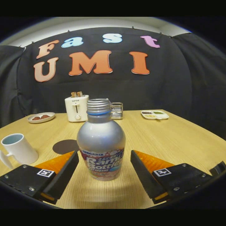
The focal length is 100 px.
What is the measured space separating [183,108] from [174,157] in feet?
3.067

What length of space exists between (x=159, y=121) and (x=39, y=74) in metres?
1.119

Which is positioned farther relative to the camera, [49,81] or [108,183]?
[49,81]

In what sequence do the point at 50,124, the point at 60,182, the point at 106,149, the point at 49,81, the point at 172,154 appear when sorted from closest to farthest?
the point at 60,182, the point at 106,149, the point at 172,154, the point at 50,124, the point at 49,81

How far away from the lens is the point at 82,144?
0.120 metres

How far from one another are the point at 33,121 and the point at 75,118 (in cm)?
30.2

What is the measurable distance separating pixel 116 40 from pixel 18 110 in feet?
4.290

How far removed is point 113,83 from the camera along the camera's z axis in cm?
80.5

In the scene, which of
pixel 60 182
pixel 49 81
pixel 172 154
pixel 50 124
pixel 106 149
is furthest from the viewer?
pixel 49 81

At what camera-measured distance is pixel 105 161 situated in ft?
0.409

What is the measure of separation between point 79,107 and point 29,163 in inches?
16.19

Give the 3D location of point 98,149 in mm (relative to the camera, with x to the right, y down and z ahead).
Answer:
(-17, 51, 114)

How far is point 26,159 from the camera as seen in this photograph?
147 millimetres

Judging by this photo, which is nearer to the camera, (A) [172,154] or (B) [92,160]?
(B) [92,160]

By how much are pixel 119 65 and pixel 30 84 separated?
0.918m

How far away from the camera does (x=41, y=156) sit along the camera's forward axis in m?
0.213

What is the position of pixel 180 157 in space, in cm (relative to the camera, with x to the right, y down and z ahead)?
(20.1, 14.4, 20.9)

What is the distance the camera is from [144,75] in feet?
2.616

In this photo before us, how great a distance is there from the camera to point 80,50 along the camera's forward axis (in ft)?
2.284

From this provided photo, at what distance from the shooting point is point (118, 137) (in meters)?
0.124

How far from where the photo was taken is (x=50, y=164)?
0.281 ft

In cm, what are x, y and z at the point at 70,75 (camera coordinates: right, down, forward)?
(-36.0, -37.6, 76.0)

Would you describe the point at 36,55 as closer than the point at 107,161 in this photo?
No
